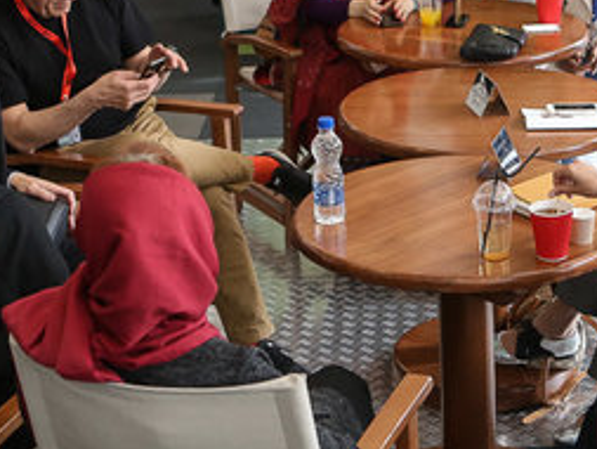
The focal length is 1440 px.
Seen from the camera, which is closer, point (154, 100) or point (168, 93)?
point (154, 100)

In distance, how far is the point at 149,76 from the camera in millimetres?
4082

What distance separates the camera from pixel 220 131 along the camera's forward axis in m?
4.39

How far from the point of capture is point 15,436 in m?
3.02

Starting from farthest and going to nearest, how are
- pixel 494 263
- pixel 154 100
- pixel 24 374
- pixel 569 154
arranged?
pixel 154 100
pixel 569 154
pixel 494 263
pixel 24 374

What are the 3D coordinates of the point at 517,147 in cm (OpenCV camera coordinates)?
(57, -20, 373)

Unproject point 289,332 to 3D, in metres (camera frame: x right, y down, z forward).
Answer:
(-0.03, 0.33, 4.52)

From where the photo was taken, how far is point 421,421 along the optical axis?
3989mm

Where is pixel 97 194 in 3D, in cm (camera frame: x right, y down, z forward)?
(-34, -5, 245)

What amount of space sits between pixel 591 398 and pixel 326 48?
154 centimetres

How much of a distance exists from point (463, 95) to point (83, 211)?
192cm

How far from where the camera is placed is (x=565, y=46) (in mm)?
4492

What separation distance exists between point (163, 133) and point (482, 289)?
1673 millimetres

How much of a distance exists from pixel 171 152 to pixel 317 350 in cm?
77

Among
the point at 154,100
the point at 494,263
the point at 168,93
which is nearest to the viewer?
the point at 494,263

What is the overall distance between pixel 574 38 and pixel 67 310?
8.36 feet

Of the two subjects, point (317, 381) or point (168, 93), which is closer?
point (317, 381)

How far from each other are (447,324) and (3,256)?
3.36 feet

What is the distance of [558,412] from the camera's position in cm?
394

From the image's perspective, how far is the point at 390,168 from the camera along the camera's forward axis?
3.66m

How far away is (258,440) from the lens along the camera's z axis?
239 centimetres

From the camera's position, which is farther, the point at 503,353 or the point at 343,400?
the point at 503,353

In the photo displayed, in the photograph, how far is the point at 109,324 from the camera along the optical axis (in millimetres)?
2435
